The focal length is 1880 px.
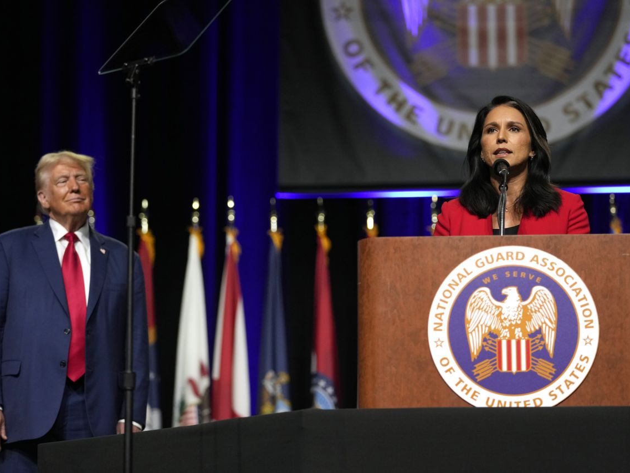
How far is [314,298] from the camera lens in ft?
35.7

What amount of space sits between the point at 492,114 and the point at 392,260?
1.68m

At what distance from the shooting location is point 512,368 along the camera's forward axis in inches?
138

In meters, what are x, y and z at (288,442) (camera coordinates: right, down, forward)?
(-0.05, 0.37, 3.40)

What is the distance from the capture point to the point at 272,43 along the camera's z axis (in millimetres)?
11928

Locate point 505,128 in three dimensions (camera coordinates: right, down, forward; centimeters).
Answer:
(52, -30, 518)

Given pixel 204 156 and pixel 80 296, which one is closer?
pixel 80 296

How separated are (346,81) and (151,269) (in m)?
1.57

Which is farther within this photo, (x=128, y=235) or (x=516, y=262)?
(x=128, y=235)

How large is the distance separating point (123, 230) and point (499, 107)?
6.20 metres

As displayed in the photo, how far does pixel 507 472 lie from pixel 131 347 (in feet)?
4.23

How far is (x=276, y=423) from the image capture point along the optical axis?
3.40 m

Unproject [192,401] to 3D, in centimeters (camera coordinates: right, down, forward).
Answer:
(-67, 91, 1033)

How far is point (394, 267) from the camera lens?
3677 millimetres

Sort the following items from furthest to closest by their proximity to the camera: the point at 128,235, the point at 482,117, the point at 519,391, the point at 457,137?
the point at 457,137
the point at 482,117
the point at 128,235
the point at 519,391

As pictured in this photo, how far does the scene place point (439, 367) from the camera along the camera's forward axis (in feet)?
11.7

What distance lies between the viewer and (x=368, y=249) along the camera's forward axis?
12.4 ft

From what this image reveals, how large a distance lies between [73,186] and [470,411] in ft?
11.0

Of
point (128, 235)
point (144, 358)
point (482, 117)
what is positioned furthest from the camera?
point (144, 358)

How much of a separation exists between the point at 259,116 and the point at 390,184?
1.95 meters

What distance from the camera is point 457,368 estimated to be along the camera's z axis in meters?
3.54

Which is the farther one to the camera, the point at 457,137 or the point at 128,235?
the point at 457,137

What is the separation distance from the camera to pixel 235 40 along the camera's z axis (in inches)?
459
